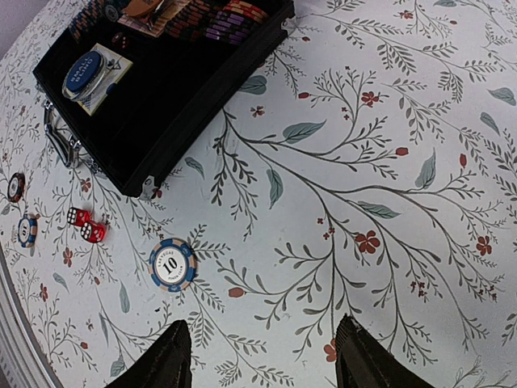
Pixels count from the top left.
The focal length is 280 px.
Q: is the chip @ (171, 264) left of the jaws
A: Yes.
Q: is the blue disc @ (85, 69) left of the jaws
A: Yes.
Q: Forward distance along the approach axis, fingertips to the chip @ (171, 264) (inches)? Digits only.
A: 3.5
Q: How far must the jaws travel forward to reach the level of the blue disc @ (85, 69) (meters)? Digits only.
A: 0.189
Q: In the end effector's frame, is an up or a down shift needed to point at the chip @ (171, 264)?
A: down
